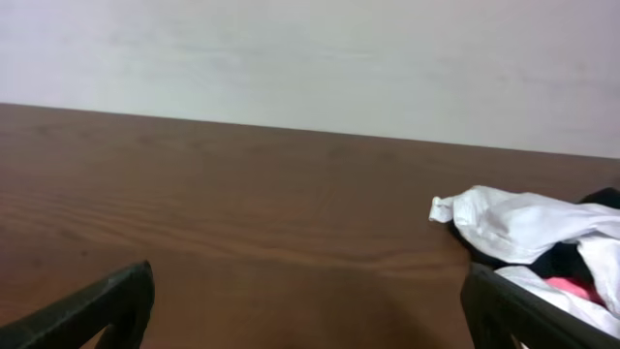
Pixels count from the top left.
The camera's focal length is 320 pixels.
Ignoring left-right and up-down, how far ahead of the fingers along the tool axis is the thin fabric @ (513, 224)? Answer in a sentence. Only counting the approach direction, the thin fabric is forward of the fingertip plane by 18.1 cm.
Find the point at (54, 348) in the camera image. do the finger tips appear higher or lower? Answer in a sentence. The finger tips are higher in the camera image.
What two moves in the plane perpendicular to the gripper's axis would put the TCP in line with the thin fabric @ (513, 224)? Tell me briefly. It's 19.6 cm right and 9.7 cm down.
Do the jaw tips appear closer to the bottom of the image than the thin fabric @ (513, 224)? Yes.
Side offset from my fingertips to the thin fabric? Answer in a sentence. In the left-right direction, the thin fabric is displaced from the claw by 19.6 cm right.
